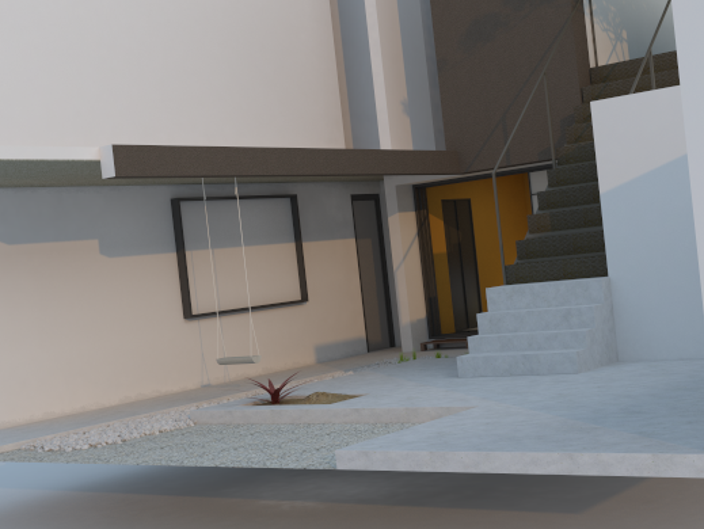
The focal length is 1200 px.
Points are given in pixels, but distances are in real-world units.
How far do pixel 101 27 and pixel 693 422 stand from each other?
7.86m

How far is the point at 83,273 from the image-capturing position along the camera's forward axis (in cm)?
1174

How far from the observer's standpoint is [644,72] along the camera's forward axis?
40.9ft

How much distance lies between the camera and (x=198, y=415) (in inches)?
394

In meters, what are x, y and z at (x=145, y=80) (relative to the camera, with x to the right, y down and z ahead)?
(-2.16, -1.92, 12.62)

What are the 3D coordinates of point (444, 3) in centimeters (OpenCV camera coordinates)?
(105, -296, 1361)

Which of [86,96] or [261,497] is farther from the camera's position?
[86,96]

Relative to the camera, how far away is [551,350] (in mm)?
9969

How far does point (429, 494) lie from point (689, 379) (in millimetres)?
2173

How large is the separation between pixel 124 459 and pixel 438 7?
7.25 m

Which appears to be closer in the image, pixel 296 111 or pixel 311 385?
pixel 311 385

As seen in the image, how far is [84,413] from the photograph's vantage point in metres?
11.5

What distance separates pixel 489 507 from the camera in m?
8.50

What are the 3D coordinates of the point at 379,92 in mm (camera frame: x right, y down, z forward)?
(332, -2091, 14637)

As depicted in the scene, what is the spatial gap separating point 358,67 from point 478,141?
2.97 m

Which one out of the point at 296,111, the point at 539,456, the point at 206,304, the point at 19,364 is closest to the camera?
the point at 539,456

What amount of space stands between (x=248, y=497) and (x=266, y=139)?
5319 mm

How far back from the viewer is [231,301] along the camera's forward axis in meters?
13.3

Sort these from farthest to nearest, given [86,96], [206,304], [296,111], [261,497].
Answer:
[296,111] → [206,304] → [86,96] → [261,497]

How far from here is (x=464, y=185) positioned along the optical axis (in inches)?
623

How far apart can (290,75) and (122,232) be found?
11.2ft

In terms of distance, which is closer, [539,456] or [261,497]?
[539,456]

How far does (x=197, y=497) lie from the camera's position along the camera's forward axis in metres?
10.2
